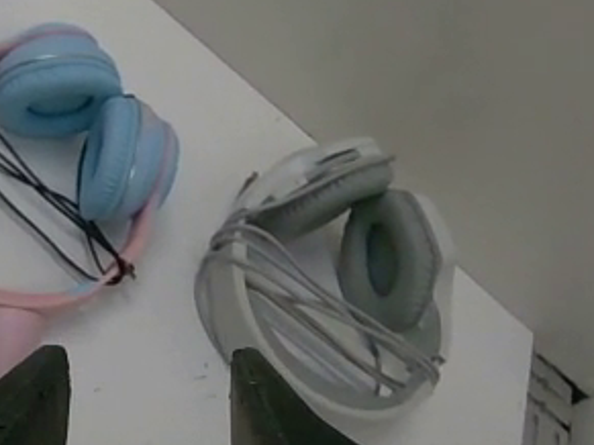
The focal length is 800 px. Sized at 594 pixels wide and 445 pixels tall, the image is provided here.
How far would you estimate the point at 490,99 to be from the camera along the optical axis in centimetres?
68.1

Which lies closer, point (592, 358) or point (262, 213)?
point (262, 213)

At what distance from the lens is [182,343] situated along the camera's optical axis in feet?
1.76

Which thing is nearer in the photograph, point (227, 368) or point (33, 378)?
point (33, 378)

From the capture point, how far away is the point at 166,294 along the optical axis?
54.9cm

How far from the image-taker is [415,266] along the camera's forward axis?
61.2cm

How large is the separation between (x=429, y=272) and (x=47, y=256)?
27.9cm

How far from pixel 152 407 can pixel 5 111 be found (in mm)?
212

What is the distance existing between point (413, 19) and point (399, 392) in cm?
29.0

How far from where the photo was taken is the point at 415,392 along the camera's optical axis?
0.58 metres

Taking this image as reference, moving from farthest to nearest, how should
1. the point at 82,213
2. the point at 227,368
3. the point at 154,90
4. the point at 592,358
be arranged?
the point at 592,358 → the point at 154,90 → the point at 227,368 → the point at 82,213

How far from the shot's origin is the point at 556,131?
68.4 centimetres

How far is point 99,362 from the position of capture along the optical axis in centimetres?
48.7

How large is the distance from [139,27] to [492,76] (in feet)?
0.95

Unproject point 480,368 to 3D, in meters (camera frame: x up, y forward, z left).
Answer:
(-0.131, 0.740, -0.161)

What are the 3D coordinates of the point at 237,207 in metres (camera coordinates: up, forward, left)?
(0.011, 0.578, 0.044)

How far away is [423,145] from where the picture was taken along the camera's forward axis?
72.7 cm

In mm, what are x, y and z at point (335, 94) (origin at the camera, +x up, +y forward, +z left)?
(111, 719, -32)

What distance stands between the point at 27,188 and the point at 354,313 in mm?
272

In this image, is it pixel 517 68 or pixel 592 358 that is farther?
pixel 592 358

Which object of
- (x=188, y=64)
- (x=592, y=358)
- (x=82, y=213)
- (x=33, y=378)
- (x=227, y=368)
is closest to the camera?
(x=33, y=378)

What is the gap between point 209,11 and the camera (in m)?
0.70

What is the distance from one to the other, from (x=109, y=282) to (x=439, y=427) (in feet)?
1.04
